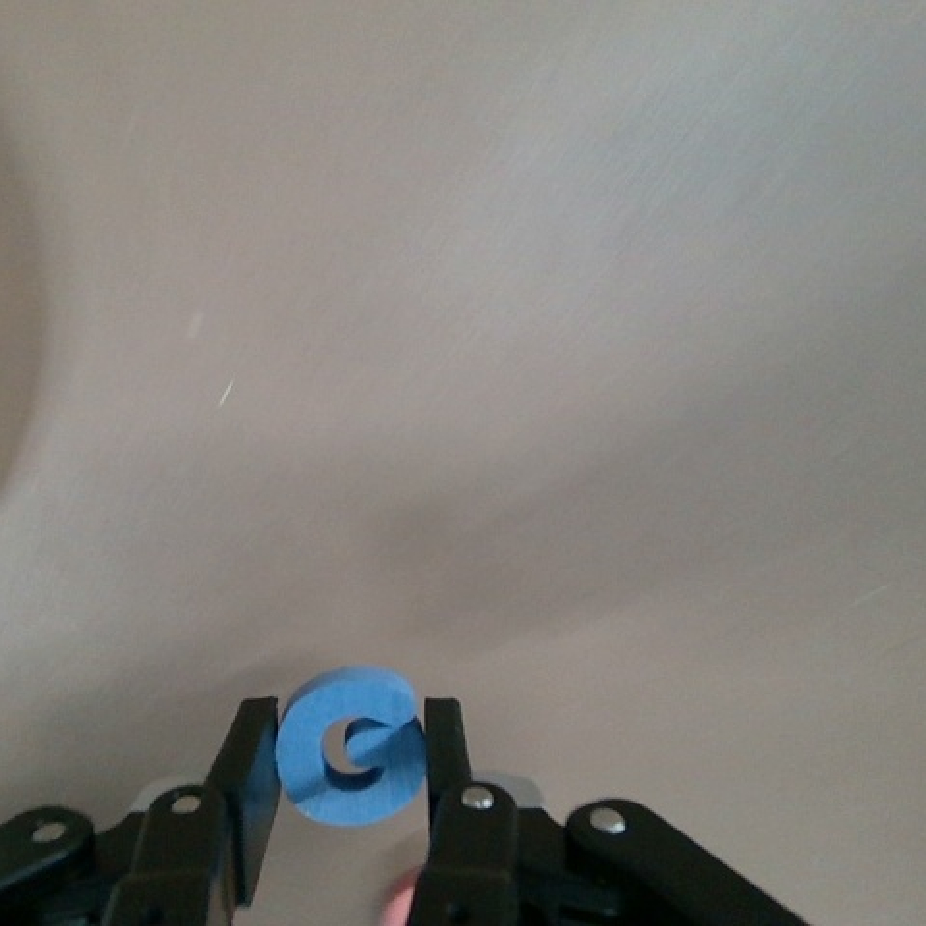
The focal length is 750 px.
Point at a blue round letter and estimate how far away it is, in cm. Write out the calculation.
Position in the image: (350, 749)
Edge pixels: (332, 671), (366, 824)
Size in pixels = sqrt((366 - 332)**2 + (824 - 671)**2) = 157 px
Real size ~ 3.3 cm
Distance from the camera = focal length * real size / size in pixels = 750 * 3.3 / 157 = 15.8 cm
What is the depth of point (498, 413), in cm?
20.6
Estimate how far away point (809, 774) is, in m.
0.220
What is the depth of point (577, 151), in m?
0.198
